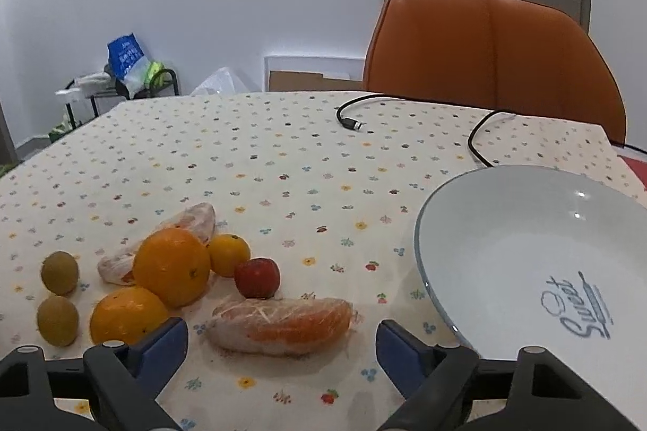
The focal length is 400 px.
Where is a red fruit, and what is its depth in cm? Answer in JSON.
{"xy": [256, 277], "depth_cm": 20.5}
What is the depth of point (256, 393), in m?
0.17
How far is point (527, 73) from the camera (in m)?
0.53
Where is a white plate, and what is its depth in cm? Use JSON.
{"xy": [527, 256], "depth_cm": 21.6}
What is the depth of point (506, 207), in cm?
23.2
